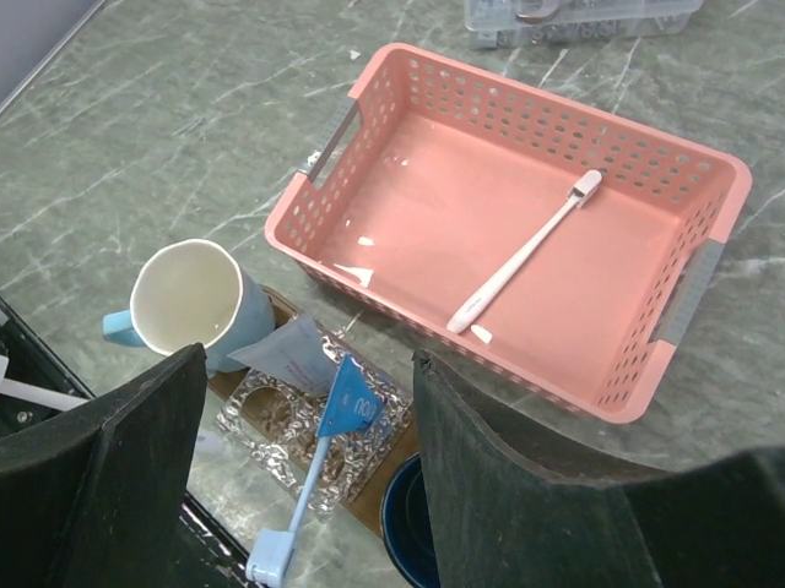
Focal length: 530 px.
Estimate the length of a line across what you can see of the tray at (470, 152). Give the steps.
Real size ≈ 29.6 cm
Edge pixels: (329, 126), (696, 305)
Apparent size = √((696 − 329)² + (305 − 126)²) = 408 px
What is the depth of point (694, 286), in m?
0.347
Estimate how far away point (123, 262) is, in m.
0.543
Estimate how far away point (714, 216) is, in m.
0.365
